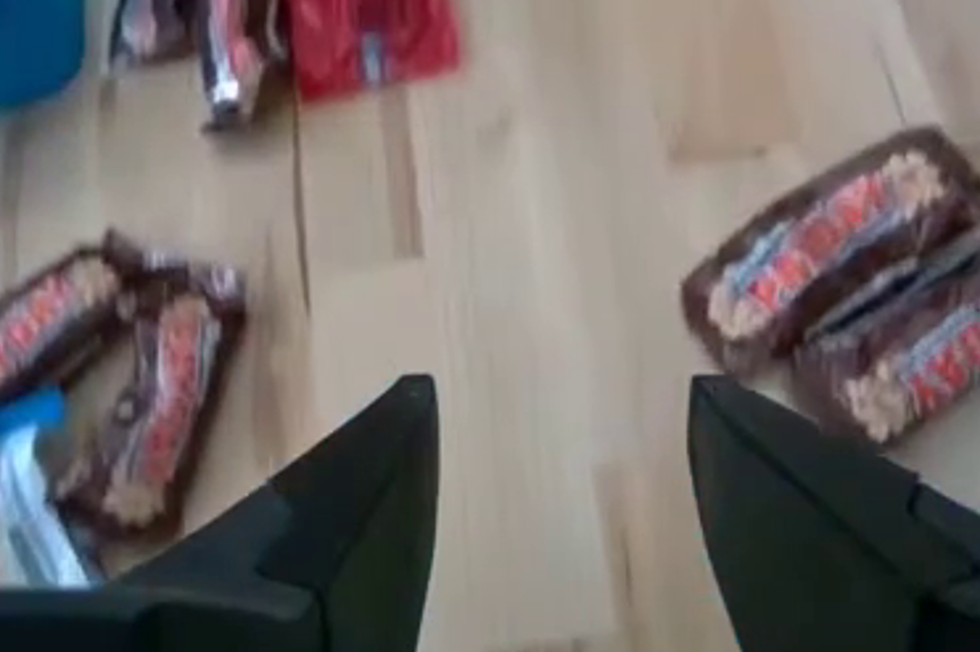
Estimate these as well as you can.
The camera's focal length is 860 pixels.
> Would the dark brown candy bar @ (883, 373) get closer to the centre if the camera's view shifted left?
No.
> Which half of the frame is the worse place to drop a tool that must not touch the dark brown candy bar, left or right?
Right.
